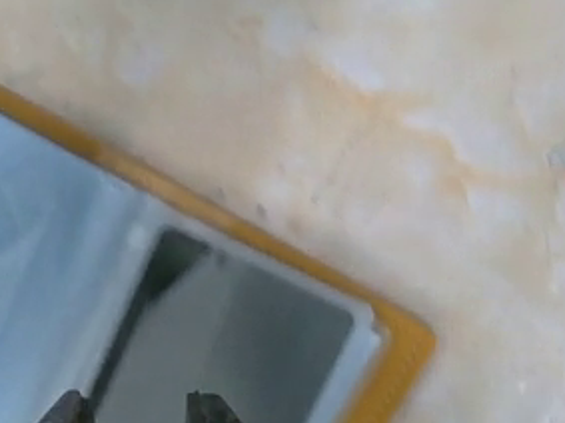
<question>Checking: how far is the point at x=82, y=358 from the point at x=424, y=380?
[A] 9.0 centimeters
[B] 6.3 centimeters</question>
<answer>[A] 9.0 centimeters</answer>
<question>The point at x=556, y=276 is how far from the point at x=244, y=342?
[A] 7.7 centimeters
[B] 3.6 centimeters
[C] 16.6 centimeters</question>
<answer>[A] 7.7 centimeters</answer>
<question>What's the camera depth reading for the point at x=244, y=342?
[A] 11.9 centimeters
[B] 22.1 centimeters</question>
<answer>[B] 22.1 centimeters</answer>
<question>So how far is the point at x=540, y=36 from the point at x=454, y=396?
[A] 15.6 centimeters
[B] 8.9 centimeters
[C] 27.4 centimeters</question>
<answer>[B] 8.9 centimeters</answer>
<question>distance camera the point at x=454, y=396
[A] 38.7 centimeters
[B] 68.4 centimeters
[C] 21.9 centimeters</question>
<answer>[C] 21.9 centimeters</answer>
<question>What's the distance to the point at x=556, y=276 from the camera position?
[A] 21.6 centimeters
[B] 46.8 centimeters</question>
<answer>[A] 21.6 centimeters</answer>
